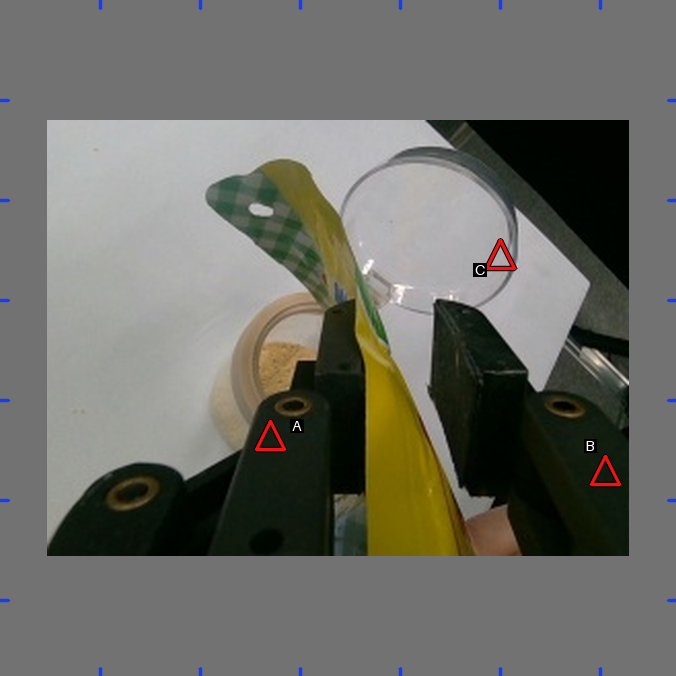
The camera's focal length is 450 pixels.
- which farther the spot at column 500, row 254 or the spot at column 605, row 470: spot at column 500, row 254
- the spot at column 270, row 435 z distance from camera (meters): 0.068
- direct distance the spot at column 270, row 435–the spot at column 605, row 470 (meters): 0.047
